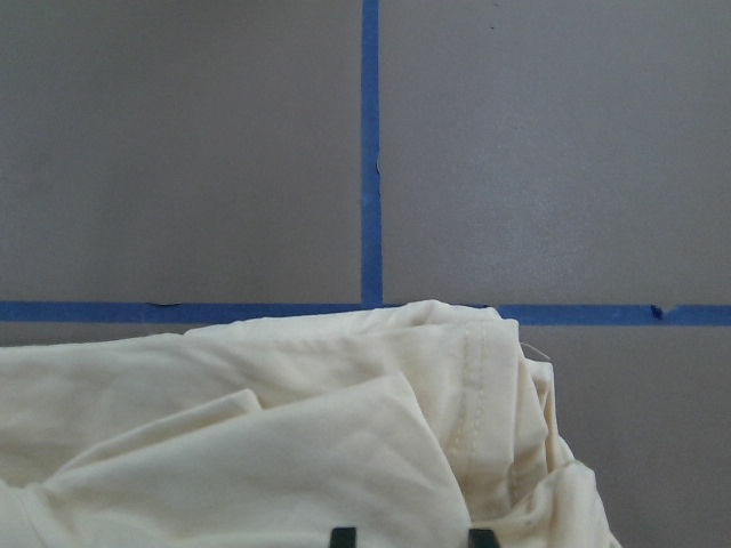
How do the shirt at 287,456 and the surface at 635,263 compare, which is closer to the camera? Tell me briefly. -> the shirt at 287,456
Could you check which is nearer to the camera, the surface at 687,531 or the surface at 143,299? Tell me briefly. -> I'd say the surface at 687,531.
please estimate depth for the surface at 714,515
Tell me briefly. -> 200 mm from the camera.
